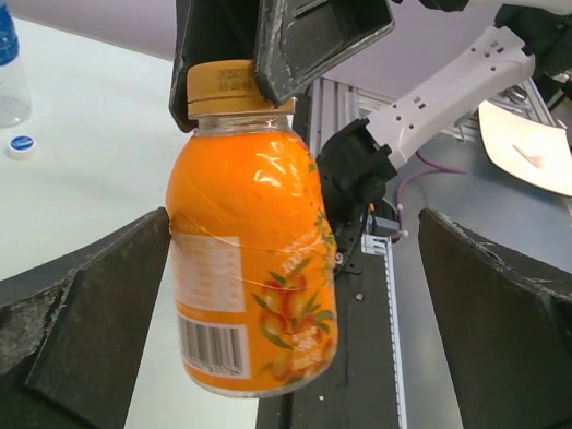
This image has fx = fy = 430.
Prompt: distance left right from fingers to the bottle at (x=253, y=249)?
Response: left by 1.2 centimetres

Prompt: What is the distance between the camera and the bottle at (x=253, y=249)?
Response: roughly 13.8 centimetres

